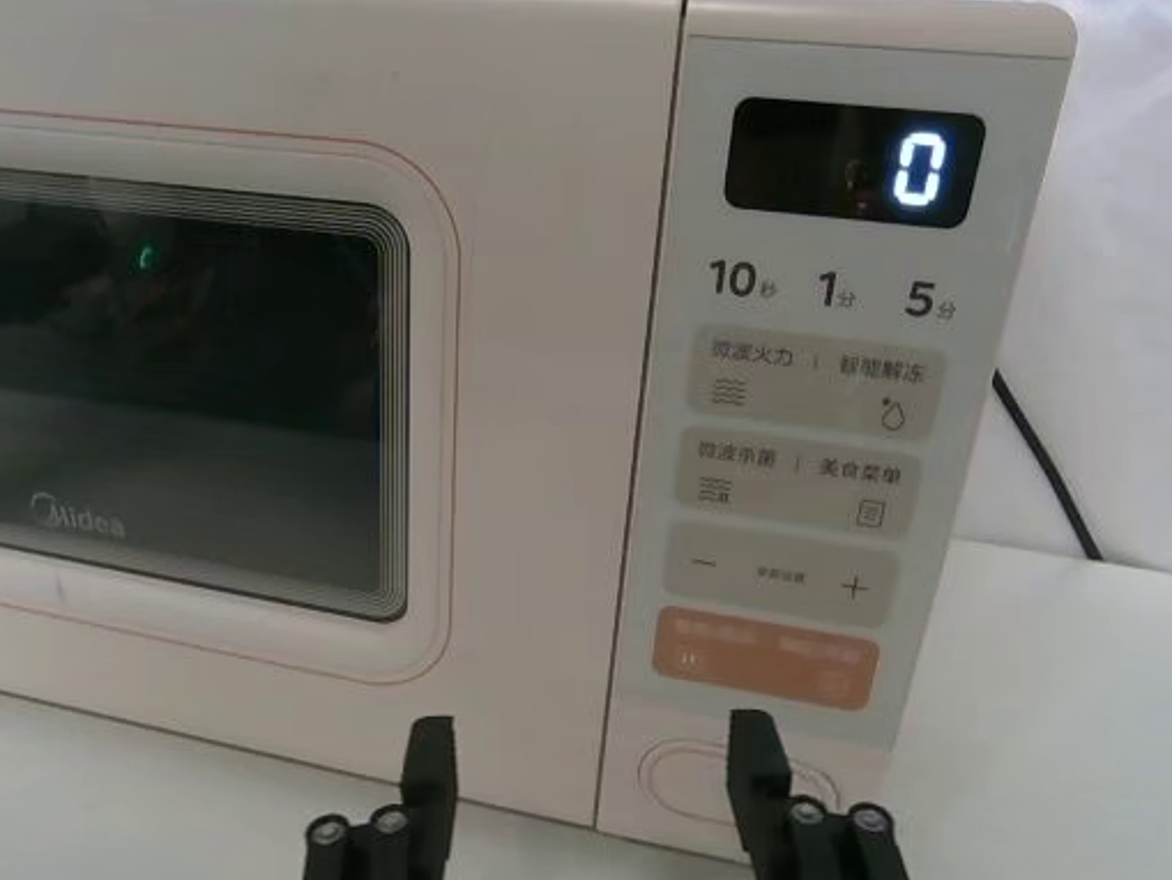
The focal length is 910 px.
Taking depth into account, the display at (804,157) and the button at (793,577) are 10.5 cm apart.
